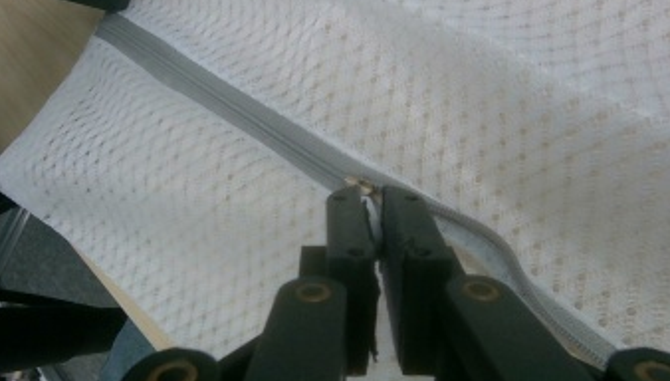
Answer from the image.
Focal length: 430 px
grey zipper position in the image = (213, 94)
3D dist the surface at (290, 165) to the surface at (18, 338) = 31.1 cm
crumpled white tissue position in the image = no crumpled white tissue in this image
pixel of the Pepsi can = not found
